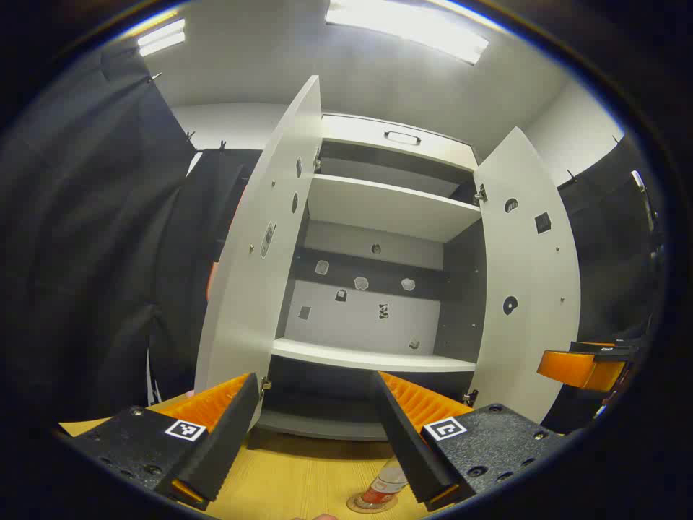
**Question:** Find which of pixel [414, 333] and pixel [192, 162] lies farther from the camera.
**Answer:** pixel [192, 162]

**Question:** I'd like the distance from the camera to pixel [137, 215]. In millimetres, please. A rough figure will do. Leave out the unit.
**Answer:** 607

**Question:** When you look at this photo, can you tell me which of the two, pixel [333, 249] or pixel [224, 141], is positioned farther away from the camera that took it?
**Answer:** pixel [224, 141]

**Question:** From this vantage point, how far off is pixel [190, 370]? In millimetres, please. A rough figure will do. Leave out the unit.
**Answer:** 786

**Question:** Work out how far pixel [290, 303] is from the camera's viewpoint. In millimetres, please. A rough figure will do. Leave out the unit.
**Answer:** 698

